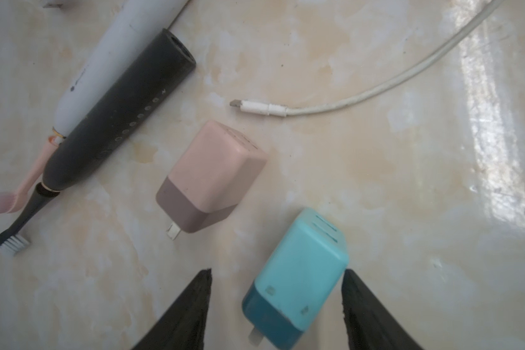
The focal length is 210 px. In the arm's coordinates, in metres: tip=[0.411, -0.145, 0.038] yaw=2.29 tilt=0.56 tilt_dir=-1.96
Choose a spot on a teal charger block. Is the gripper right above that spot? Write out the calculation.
Teal charger block: pixel (299, 272)
Spot straight below the gripper: (278, 282)
Offset right in the picture ≈ 0.013 m
Offset up in the picture ≈ 0.011 m
Picture right, in the arm's axes = (cos(yaw), sin(yaw)) = (cos(2.29), sin(2.29)) = (-0.659, 0.752)
Picture up, in the arm's axes = (-sin(yaw), cos(yaw)) = (-0.752, -0.659)
Move = offset right × picture right + offset up × picture up = 0.013 × (-0.659, 0.752) + 0.011 × (-0.752, -0.659) = (-0.017, 0.003) m
New position = tip + move = (0.411, -0.145) + (-0.017, 0.003) = (0.394, -0.142) m
Length of the move = √((-0.017)² + 0.003²) = 0.017 m
Lined up (within 0.02 m)? 0.017 < 0.02, so yes
